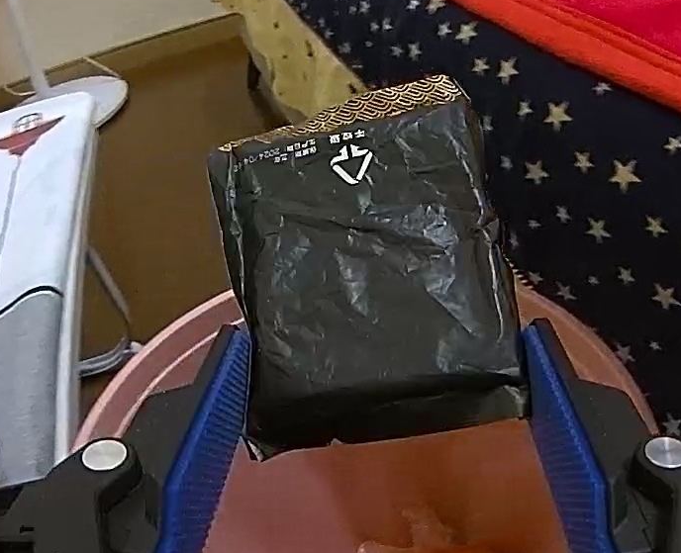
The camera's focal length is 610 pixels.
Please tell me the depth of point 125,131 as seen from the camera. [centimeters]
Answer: 125.8 centimeters.
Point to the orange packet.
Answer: This photo doesn't show any orange packet.
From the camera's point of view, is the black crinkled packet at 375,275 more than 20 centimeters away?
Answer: Nope.
